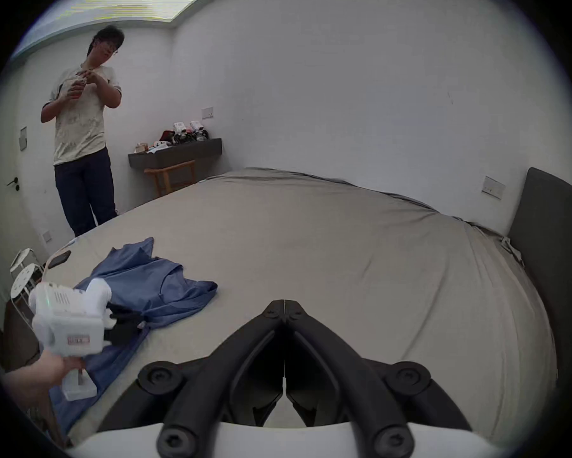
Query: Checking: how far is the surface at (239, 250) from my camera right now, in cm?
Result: 46.2 cm.
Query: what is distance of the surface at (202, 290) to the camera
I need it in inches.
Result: 12.8 in.
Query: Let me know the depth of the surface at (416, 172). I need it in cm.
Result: 81.3 cm.
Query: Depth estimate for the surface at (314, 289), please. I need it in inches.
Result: 14.1 in.
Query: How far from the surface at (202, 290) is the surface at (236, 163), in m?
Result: 1.203 m.
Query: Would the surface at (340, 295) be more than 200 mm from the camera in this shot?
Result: Yes.
